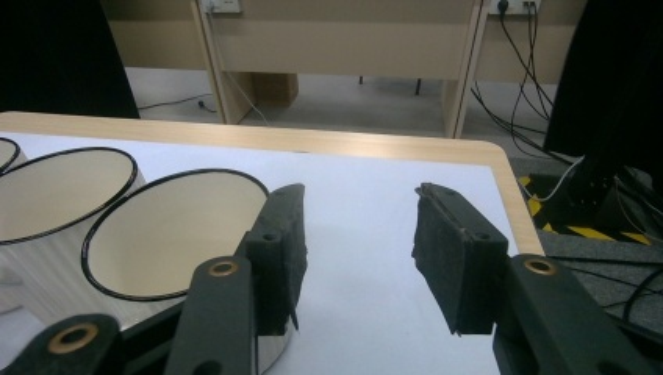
### Report the depth value at the mugs at 171,227. Give it in m.
0.198 m

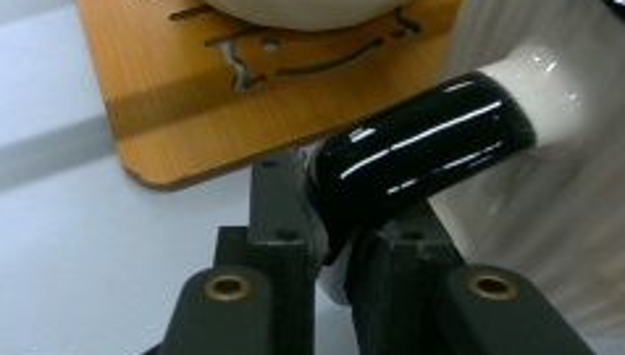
### Report the depth value at pixel 334,9. Give it in m.
0.145 m

